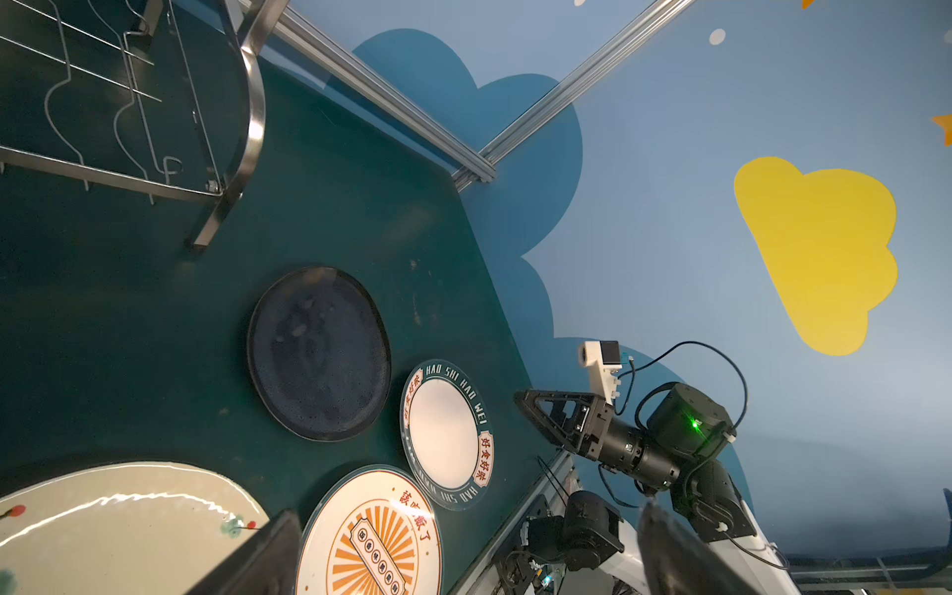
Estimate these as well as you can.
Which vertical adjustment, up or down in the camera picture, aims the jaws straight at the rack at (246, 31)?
It's up.

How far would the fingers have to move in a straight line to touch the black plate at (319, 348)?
12.4 in.

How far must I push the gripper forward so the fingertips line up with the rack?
9.3 in more.

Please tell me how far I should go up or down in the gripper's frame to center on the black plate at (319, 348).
Go 3.7 in down.

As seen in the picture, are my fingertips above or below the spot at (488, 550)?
In the picture, the fingertips are above the spot at (488, 550).

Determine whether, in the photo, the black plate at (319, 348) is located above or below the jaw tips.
The black plate at (319, 348) appears above the jaw tips in the photo.

